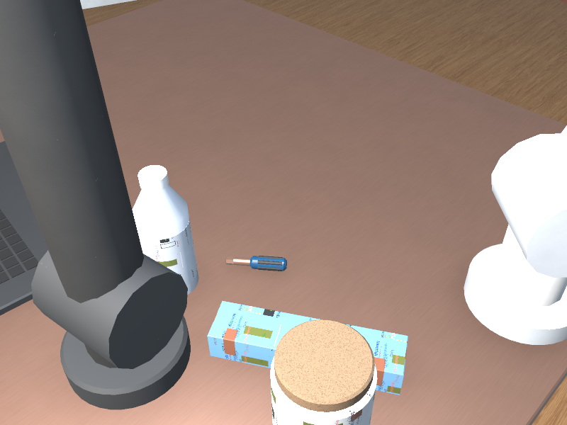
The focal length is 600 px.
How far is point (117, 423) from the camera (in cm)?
58.6
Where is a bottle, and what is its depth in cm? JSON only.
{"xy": [165, 224], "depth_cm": 63.0}
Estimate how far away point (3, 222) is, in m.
0.793
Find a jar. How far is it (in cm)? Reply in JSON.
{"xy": [322, 376], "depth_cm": 47.1}
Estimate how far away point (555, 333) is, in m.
0.633
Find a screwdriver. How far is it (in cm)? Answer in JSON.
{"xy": [260, 262], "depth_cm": 72.7}
